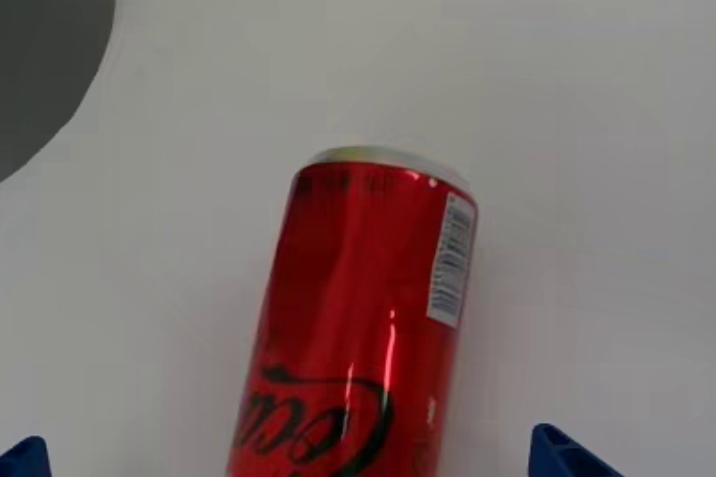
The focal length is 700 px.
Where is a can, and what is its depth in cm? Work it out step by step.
Position in the image: (349, 372)
Edge pixels: (254, 347), (448, 390)
Size in the image = sqrt((448 - 254)^2 + (390 - 347)^2) = 199 px
Actual size: about 4.9 cm
Distance from the camera = focal length * actual size / size in the image = 700 * 4.9 / 199 = 17.2 cm
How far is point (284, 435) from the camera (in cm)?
16.1
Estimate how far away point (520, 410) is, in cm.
19.3
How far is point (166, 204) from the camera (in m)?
0.257
